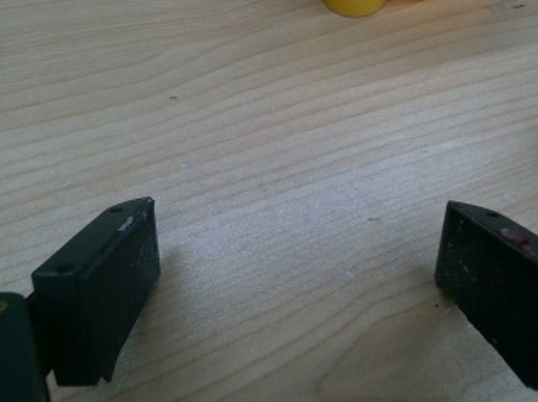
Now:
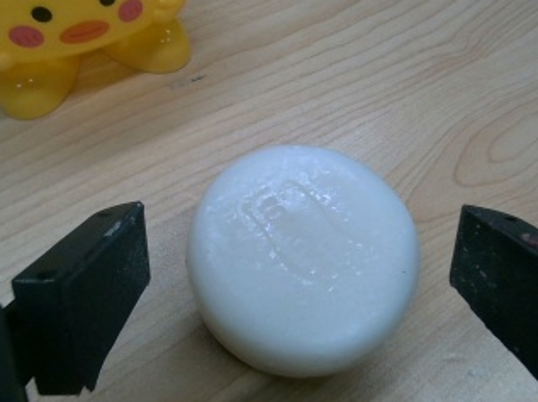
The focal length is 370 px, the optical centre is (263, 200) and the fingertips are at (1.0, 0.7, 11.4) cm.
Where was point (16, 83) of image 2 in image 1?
out of view
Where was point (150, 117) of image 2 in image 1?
[476, 34]
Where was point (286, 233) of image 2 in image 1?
out of view
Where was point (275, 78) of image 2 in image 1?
out of view
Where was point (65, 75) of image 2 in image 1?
out of view
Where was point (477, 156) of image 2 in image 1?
out of view
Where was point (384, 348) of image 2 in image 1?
out of view
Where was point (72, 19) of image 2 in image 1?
out of view
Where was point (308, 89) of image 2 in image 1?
out of view
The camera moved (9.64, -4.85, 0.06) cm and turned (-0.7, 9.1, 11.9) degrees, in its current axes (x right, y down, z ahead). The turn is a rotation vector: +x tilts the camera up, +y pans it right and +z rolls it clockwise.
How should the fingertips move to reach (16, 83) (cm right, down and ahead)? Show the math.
Same point in image 1: out of view, so can't triangulate
Depth: about 14.7 cm
Right of the camera = (x - centre x) * depth / focal length = (16 - 263) * 14.7 / 370 = -9.8 cm
Down from the camera = (y - centre y) * depth / focal length = (83 - 200) * 14.7 / 370 = -4.6 cm
Offset = (right, down, depth) - fingertips = (-9.8, -4.6, 14.7) - (1.0, 0.7, 11.4) = (-10.8, -5.3, 3.3) cm
Would closing now pinch that exact spot? no
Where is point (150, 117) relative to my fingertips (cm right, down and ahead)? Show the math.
Same point in image 1: (476, 34)
Lens distortion: small
Without the rotation = (476, 34) rotated by (0.7, -9.1, -11.9) degrees = (369, 8)
Shift in x = 369 - 150 = 219 px
Pixels from centre = 369 - 263 = 106 px
Depth = (focal length * move right - pixels from centre * move ahead) / shift = (370 * 9.64 - 106 * 0.06) / 219 = (3566.8 - 6.36) / 219 = 3560.44 / 219 = 16.3 cm
Right of the camera = (x - centre x) * depth / focal length = (150 - 263) * 16.3 / 370 = -5.0 cm
Down from the camera = (y - centre y) * depth / focal length = (117 - 200) * 16.3 / 370 = -3.7 cm
Offset = (right, down, depth) - fingertips = (-5.0, -3.7, 16.3) - (1.0, 0.7, 11.4) = (-6.0, -4.4, 4.9) cm
Would closing now pinch that exact spot? no
